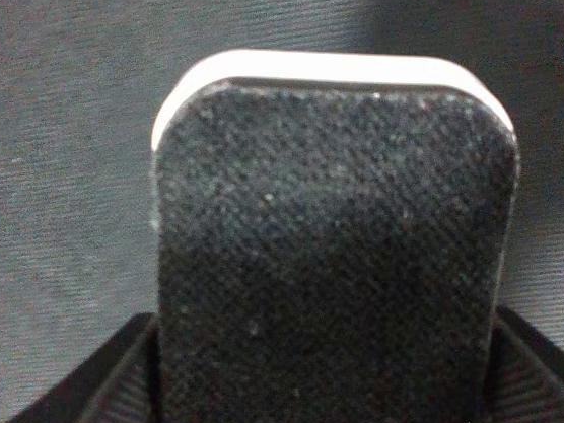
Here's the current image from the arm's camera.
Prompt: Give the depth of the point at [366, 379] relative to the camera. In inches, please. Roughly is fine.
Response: Roughly 4 in from the viewpoint.

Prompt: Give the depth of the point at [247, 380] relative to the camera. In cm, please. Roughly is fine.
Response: It's roughly 10 cm from the lens.

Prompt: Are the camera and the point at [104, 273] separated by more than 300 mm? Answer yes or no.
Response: No.

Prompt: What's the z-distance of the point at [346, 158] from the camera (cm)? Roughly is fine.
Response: About 9 cm from the camera.

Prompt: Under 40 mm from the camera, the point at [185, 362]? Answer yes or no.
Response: No.

